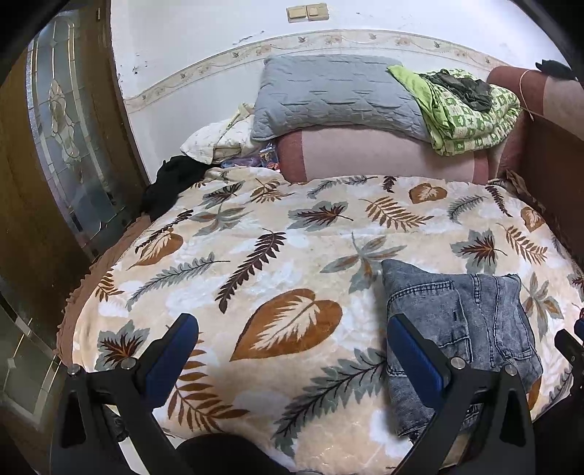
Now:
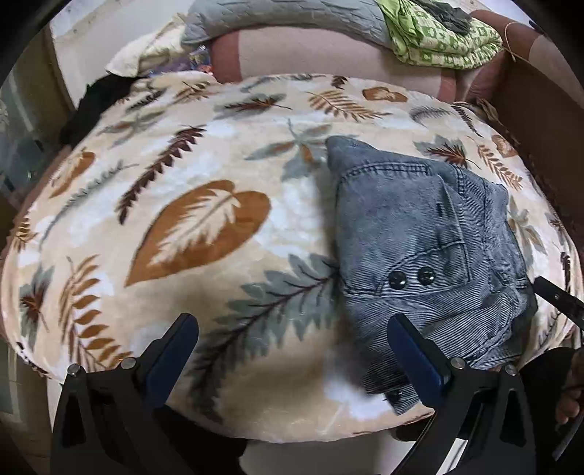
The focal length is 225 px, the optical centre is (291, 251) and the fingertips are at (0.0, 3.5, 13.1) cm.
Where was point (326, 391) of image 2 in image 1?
[371, 436]
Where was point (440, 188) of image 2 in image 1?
[456, 300]
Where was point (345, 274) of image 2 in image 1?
[390, 362]
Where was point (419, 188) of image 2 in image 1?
[442, 303]
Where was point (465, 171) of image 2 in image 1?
[482, 275]
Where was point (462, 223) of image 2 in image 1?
[470, 323]
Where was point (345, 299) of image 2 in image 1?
[389, 377]
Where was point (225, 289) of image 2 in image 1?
[311, 369]
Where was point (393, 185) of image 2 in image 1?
[425, 302]
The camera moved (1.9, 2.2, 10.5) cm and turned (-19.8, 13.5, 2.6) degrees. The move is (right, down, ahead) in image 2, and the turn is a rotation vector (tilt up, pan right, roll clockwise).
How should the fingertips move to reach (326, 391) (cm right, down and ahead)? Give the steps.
Same point in image 1: (371, 436)
Lens distortion: too large to triangulate
Depth by eye ≈ 14.5 cm
Right of the camera ≈ 2.7 cm
Down from the camera ≈ 10.7 cm
From the fingertips = (right, down, depth) - fingertips = (2.7, 10.7, 14.5) - (0.0, 3.5, 13.1) = (2.7, 7.2, 1.4) cm
Between the fingers? no
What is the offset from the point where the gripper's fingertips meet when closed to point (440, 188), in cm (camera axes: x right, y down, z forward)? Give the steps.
Same point in image 1: (456, 300)
Lens distortion: too large to triangulate
Depth by eye ≈ 15.2 cm
Right of the camera ≈ 12.4 cm
Down from the camera ≈ -5.2 cm
From the fingertips = (right, down, depth) - fingertips = (12.4, -5.2, 15.2) - (0.0, 3.5, 13.1) = (12.4, -8.7, 2.1) cm
Between the fingers? no
